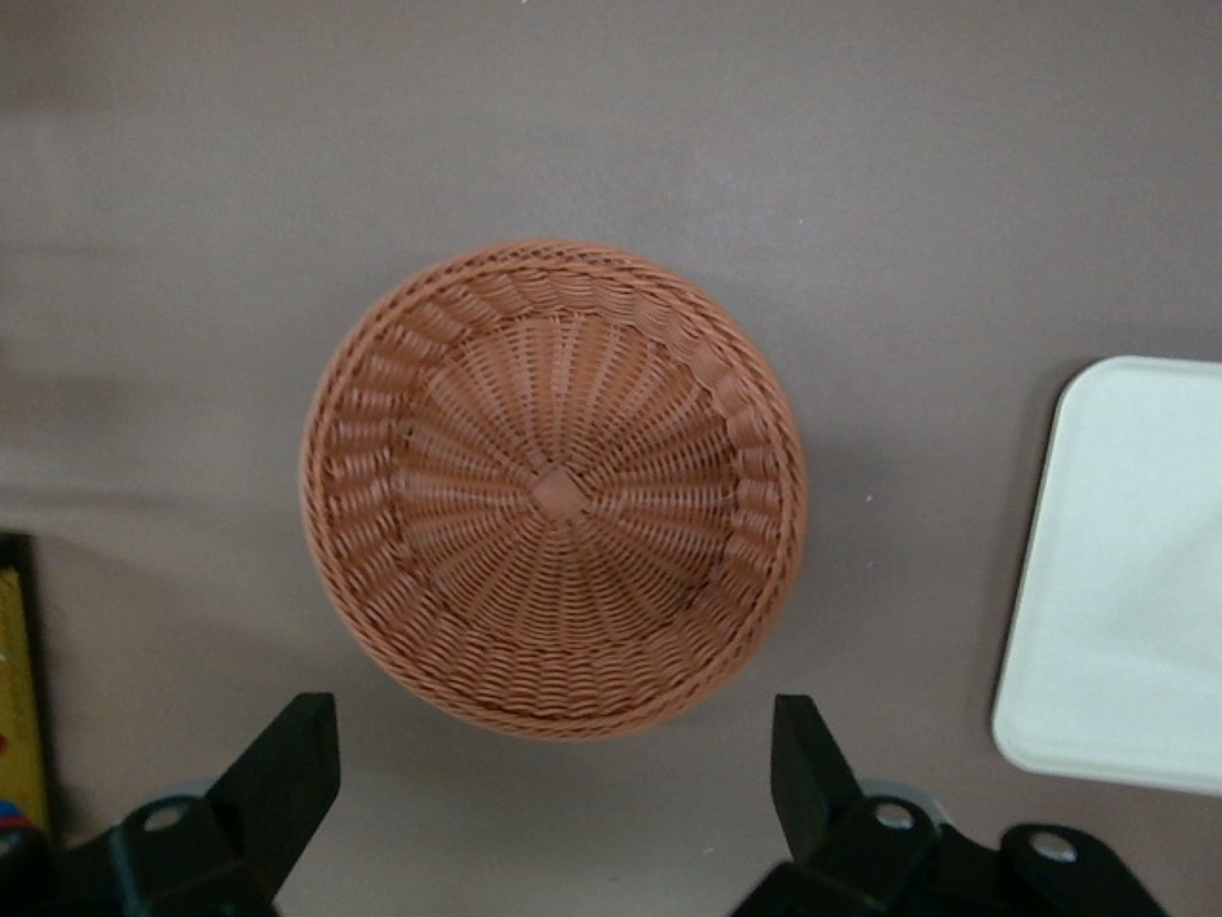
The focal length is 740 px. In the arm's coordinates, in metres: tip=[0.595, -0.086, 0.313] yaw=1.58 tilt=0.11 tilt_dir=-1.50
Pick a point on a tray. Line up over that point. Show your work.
Tray: at (1125, 591)
Going straight down, the gripper lands at: (645, 470)
Gap right in the image ≈ 0.296 m
Gap up in the image ≈ -0.075 m
Image right, in the arm's axes = (cos(yaw), sin(yaw)) = (cos(1.58), sin(1.58)) = (-0.009, 1.000)
Image up, in the arm's axes = (-sin(yaw), cos(yaw)) = (-1.000, -0.009)
Move = gap right × image right + gap up × image up = 0.296 × (-0.009, 1.000) + (-0.075) × (-1.000, -0.009) = (0.072, 0.297) m
Target = tip + move = (0.595, -0.086) + (0.072, 0.297) = (0.667, 0.211) m
Distance to move = √(0.072² + 0.297²) = 0.306 m
Lined up before the move (within 0.02 m)? 0.306 ≥ 0.02, so no
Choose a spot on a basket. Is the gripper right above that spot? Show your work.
Basket: at (344, 476)
Going straight down, the gripper lands at: (645, 470)
Gap right in the image ≈ -0.181 m
Gap up in the image ≈ -0.001 m
Image right, in the arm's axes = (cos(yaw), sin(yaw)) = (cos(1.58), sin(1.58)) = (-0.009, 1.000)
Image up, in the arm's axes = (-sin(yaw), cos(yaw)) = (-1.000, -0.009)
Move = gap right × image right + gap up × image up = -0.181 × (-0.009, 1.000) + (-0.001) × (-1.000, -0.009) = (0.003, -0.181) m
Target = tip + move = (0.595, -0.086) + (0.003, -0.181) = (0.598, -0.267) m
Distance to move = √(0.003² + (-0.181)²) = 0.181 m
Lined up (within 0.02 m)? 0.181 ≥ 0.02, so no
